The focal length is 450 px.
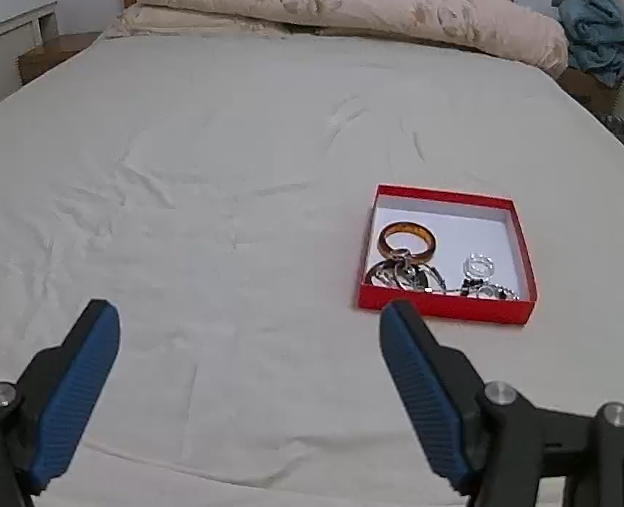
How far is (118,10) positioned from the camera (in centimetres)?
179.1

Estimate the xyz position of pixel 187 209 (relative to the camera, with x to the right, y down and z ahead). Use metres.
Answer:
(-0.176, -0.060, 0.611)

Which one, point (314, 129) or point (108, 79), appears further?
point (108, 79)

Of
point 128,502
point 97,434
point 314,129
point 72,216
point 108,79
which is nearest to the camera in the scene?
point 128,502

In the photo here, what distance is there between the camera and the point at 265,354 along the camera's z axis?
17.11 inches

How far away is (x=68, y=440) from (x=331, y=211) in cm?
56.0

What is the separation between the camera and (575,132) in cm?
89.1

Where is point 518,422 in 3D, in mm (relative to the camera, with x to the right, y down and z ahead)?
(41, 34, 76)

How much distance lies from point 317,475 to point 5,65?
2078 mm

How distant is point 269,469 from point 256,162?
508mm

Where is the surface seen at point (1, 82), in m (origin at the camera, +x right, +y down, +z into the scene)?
(-1.389, -0.735, 1.531)

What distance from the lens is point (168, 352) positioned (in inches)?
16.77

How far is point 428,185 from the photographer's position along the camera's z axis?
68.6 cm

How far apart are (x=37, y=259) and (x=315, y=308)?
368 millimetres

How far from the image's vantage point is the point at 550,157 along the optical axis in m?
0.784

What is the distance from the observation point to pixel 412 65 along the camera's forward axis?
1.189 metres

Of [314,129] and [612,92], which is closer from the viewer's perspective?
[314,129]

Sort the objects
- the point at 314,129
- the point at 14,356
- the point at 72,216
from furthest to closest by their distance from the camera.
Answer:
the point at 314,129 > the point at 72,216 > the point at 14,356

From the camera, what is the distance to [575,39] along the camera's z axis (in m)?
1.472

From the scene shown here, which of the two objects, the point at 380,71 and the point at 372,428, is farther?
the point at 380,71

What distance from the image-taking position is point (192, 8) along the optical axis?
4.612 feet

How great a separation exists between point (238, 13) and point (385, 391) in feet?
4.676

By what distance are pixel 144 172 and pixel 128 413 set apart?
0.439 meters
